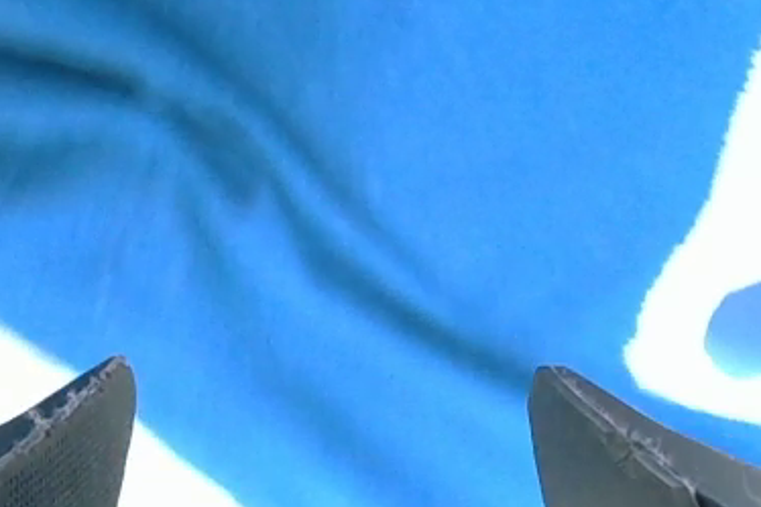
### Is the fingertip distance to the blue cloth at [342, 86] shorter than 6.5 centimeters?
nope

